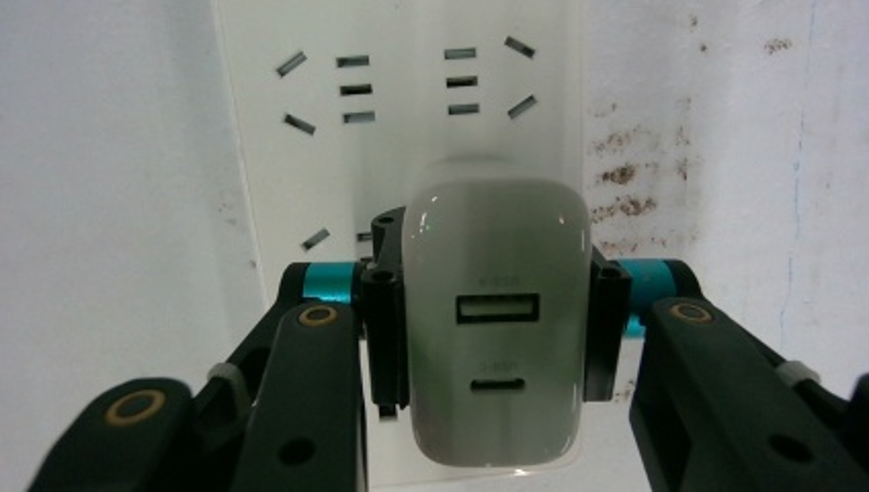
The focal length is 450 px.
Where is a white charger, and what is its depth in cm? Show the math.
Position in the image: (497, 230)
Edge pixels: (406, 312), (585, 312)
Size in pixels = 585 - 406 = 179 px
Actual size ≈ 3.2 cm
Depth = focal length · actual size / size in pixels = 450 · 3.2 / 179 = 8.0 cm
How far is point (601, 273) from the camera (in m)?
0.082
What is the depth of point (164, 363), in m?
0.148
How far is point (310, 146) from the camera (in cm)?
10.8
